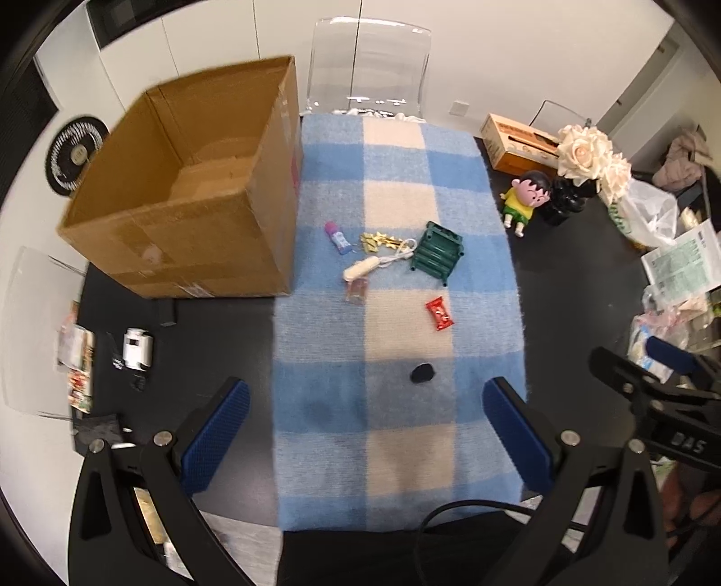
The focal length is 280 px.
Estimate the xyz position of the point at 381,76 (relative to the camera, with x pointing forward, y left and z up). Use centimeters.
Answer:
(95.4, -6.7, 99.8)

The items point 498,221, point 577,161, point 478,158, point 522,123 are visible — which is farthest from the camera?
point 522,123

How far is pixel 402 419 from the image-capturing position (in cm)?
35.9

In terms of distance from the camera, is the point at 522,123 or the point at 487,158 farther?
the point at 522,123

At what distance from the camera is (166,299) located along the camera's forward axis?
363 millimetres

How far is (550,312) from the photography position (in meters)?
0.435

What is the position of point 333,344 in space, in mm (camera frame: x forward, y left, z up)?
(380, 46, -64)

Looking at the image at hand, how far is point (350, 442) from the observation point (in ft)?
1.126

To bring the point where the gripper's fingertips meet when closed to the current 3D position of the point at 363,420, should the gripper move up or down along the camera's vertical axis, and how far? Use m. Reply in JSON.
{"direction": "down", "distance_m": 0.133}

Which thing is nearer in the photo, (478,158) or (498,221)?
(498,221)

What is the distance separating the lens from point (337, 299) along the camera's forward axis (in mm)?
398

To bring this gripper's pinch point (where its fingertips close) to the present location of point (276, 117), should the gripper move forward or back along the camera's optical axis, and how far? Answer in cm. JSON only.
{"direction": "forward", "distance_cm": 9.4}

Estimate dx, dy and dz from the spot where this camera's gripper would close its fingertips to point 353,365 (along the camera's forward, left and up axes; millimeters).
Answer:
(244, 19, -59)

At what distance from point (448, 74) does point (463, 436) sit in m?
1.407

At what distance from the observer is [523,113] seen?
3.597 ft

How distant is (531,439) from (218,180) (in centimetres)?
55.0

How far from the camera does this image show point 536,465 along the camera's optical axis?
0.064m

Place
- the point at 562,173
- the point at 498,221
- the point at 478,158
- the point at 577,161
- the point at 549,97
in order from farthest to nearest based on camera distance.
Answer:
the point at 549,97, the point at 478,158, the point at 498,221, the point at 562,173, the point at 577,161

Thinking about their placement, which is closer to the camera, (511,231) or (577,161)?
(577,161)

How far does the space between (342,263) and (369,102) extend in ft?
2.934

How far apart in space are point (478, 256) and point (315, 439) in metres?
0.389

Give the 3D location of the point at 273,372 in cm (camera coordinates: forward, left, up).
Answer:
(35.8, 12.9, -10.2)

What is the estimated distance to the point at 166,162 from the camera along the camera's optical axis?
0.373 meters

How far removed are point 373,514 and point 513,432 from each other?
353mm

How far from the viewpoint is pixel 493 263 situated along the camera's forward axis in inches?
17.53

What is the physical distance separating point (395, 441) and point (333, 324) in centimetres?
18.9

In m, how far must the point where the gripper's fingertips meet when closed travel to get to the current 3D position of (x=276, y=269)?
0.207
